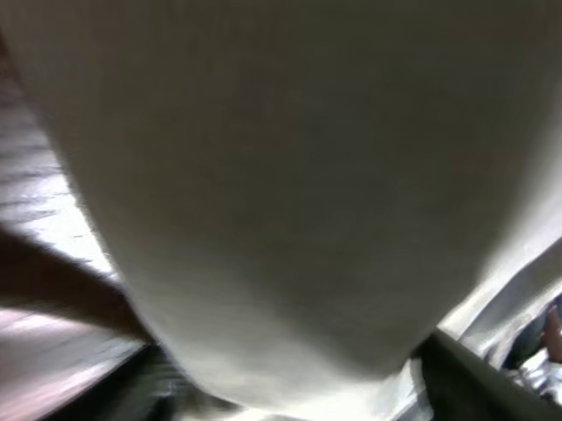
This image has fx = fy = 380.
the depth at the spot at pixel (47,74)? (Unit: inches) Around 2.0 in.
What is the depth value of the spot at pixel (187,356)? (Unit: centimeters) Roughly 10.0 cm from the viewpoint.
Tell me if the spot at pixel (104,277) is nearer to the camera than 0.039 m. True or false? false
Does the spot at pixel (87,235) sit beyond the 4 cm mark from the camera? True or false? true
